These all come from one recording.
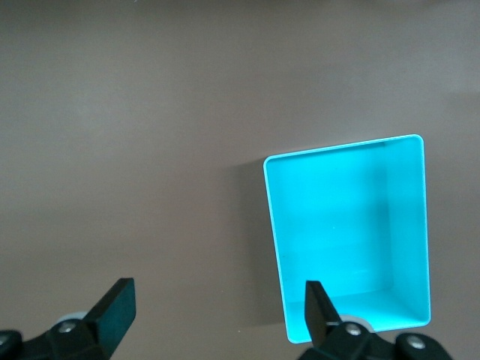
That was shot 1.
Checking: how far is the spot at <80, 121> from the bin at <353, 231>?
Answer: 21.6 in
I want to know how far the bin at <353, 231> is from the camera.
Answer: 21.9 in
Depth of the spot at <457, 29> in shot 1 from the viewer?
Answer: 19.5 in
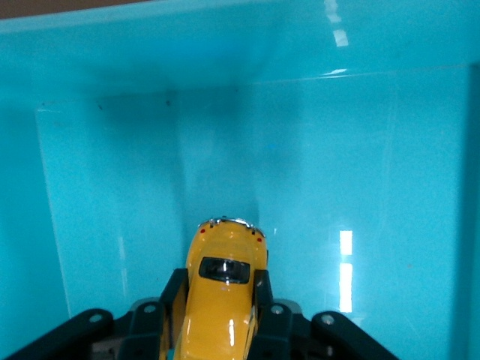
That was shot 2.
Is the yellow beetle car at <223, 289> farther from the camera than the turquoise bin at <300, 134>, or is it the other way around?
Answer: The turquoise bin
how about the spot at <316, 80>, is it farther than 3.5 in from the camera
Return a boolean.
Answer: True
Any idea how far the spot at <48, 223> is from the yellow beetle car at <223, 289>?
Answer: 6.2 in
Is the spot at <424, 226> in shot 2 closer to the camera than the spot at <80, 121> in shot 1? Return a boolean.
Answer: True
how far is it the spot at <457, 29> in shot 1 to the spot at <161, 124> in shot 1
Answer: 21.3 in
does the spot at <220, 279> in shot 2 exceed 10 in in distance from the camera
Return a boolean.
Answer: False
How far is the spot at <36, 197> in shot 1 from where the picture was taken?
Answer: 21.5 in
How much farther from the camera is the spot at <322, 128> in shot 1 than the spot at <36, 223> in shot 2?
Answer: 12.4 in
